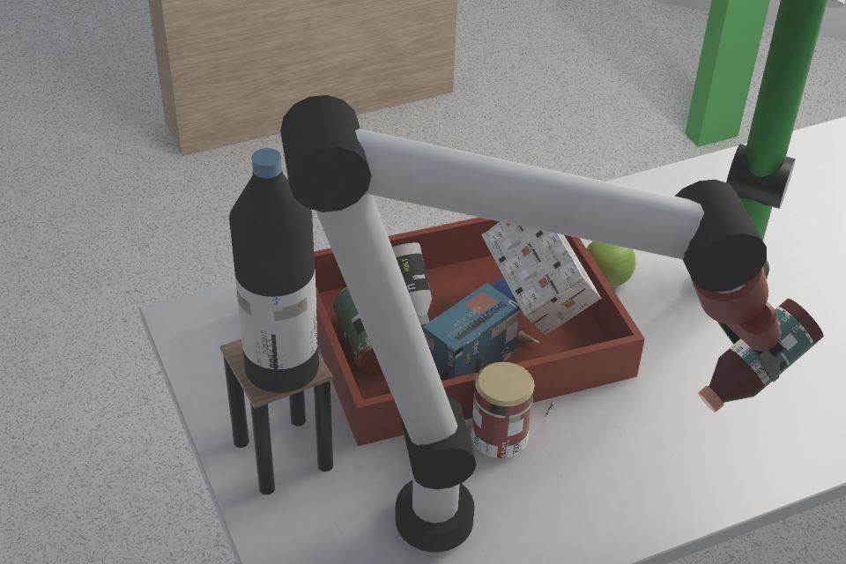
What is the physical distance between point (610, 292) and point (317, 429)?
1.530 ft

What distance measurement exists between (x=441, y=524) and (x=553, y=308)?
0.34 meters

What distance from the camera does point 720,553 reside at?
253.2cm

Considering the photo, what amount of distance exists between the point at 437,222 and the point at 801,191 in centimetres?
130.5

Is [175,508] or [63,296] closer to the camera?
[175,508]

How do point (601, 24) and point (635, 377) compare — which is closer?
point (635, 377)

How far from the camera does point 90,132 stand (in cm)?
348.1

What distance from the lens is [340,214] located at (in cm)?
118.3

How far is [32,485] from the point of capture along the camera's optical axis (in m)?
2.61

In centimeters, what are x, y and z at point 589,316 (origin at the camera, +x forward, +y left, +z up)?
(184.4, -23.8, -5.0)

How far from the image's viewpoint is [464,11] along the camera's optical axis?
13.054 ft

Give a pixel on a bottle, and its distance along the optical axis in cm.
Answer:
(275, 279), 137.3 cm

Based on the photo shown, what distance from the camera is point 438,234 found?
186.9cm

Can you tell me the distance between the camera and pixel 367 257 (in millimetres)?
1225

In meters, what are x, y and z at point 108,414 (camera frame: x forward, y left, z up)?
(2.756, 0.673, -0.284)

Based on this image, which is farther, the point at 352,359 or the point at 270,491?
the point at 352,359

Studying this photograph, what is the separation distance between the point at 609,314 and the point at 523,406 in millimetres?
258

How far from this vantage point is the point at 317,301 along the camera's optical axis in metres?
1.75
